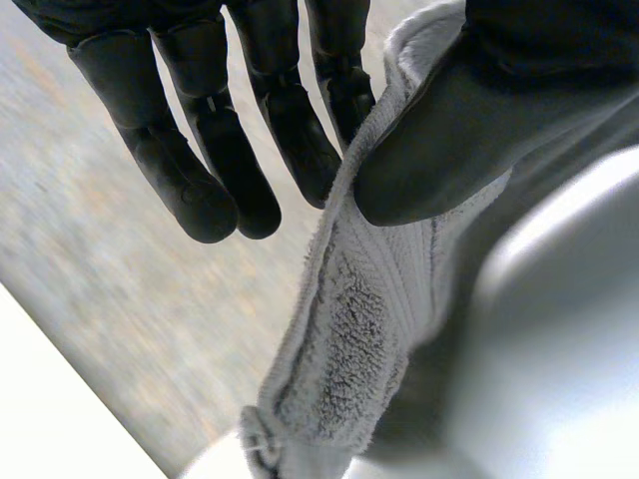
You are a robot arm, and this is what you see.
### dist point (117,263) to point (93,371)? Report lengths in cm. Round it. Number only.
17

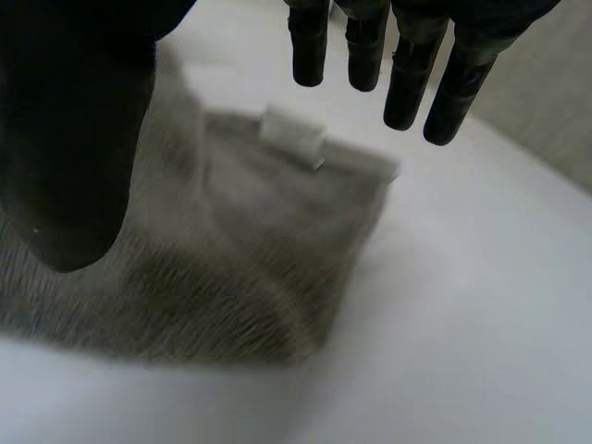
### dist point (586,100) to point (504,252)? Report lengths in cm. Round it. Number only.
34

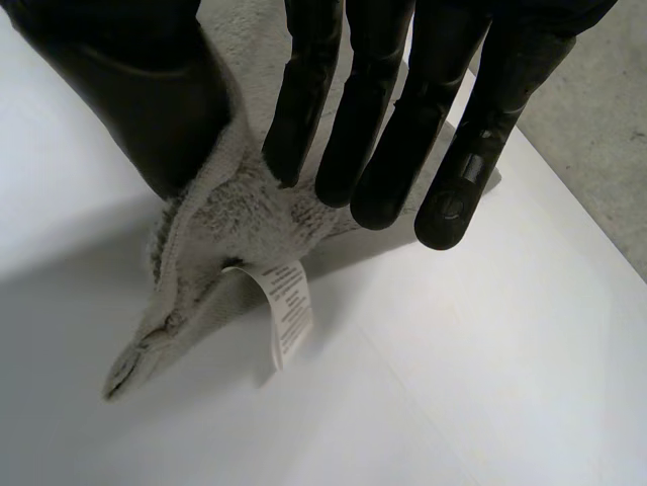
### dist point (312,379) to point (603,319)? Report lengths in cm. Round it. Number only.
37

